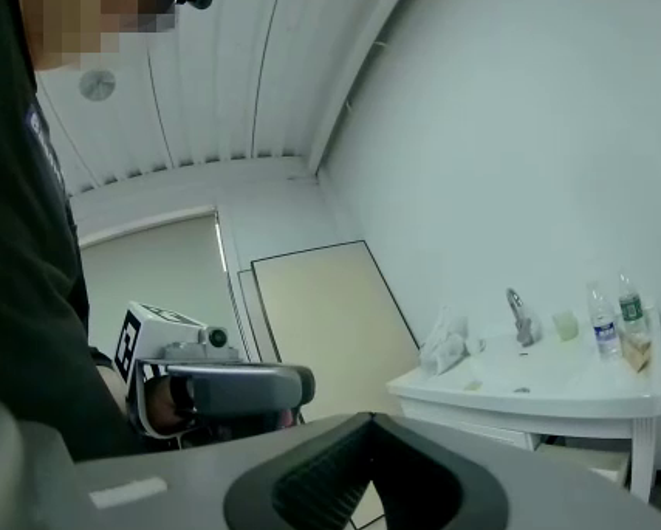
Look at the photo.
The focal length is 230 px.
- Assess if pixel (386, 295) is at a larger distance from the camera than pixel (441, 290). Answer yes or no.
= yes
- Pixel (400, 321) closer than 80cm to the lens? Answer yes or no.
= no
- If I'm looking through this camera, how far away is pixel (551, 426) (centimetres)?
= 33
